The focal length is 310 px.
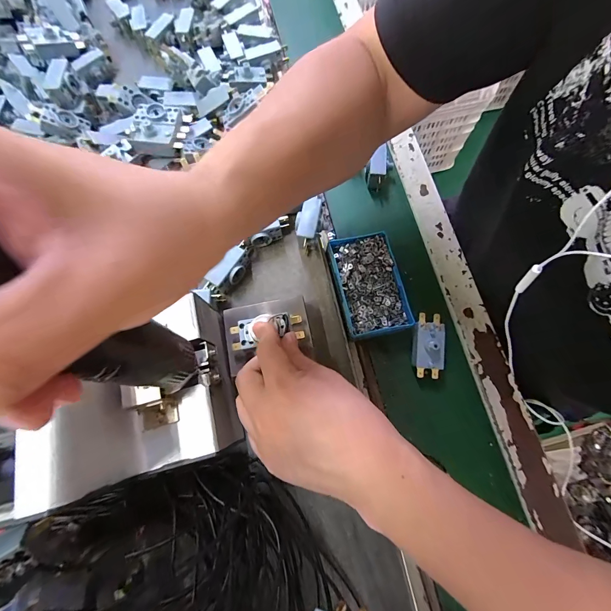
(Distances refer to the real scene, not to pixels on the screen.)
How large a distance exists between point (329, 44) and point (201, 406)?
28.5 centimetres

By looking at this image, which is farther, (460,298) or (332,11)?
(332,11)

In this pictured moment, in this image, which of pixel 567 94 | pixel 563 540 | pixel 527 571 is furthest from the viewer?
pixel 563 540

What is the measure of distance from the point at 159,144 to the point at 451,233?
13.70 inches

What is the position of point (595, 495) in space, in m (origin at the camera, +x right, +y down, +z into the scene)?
(0.417, 0.273, 0.440)

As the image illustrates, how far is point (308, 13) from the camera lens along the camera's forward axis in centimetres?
52.2

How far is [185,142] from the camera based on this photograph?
34.5 cm

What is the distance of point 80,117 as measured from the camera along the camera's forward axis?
1.239 ft

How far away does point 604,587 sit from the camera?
169 mm

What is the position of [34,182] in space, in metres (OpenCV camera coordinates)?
(-0.070, -0.032, 0.079)

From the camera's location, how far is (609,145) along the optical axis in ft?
0.641

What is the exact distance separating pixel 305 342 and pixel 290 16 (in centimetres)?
57.3

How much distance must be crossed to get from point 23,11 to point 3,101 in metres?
0.146

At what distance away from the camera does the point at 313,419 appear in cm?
18.7

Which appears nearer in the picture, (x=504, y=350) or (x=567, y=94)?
(x=567, y=94)

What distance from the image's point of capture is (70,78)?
1.203 feet

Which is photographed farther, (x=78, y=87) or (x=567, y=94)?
(x=78, y=87)

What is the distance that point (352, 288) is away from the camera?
0.347m

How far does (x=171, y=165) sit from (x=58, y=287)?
0.332m

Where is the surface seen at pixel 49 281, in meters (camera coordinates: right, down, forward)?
(-0.062, -0.006, 0.074)

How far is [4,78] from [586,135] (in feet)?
2.064

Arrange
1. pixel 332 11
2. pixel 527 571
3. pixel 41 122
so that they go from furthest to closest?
pixel 332 11, pixel 41 122, pixel 527 571

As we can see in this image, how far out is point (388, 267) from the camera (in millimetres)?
343
